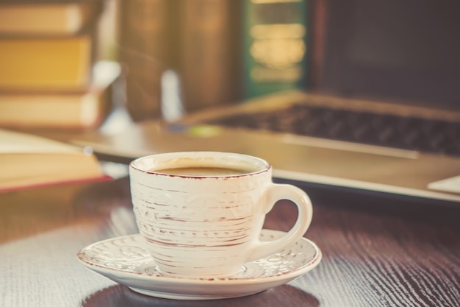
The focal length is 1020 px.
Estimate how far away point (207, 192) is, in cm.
60.8
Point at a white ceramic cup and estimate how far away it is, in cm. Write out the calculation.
Location: (209, 212)
Edge pixels: (134, 206), (310, 219)
Size in the image = sqrt((310 - 134)^2 + (219 - 206)^2) = 176 px
Real size ≈ 10.8 cm
Depth = focal length * real size / size in the image = 1020 * 10.8 / 176 = 62.6 cm
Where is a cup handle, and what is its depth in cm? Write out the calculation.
Location: (297, 227)
Edge pixels: (266, 256), (299, 188)
Size in the image = sqrt((299 - 266)^2 + (256 - 188)^2) = 76 px
Real size ≈ 4.7 cm
Depth = focal length * real size / size in the image = 1020 * 4.7 / 76 = 63.1 cm
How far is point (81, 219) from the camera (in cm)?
82.6
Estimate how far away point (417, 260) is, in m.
0.72
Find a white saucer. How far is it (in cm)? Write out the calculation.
Location: (156, 284)
Edge pixels: (79, 260), (317, 264)
Size in the image = sqrt((317 - 79)^2 + (264 - 260)^2) = 238 px
Real size ≈ 14.7 cm
Depth = focal length * real size / size in the image = 1020 * 14.7 / 238 = 63.0 cm
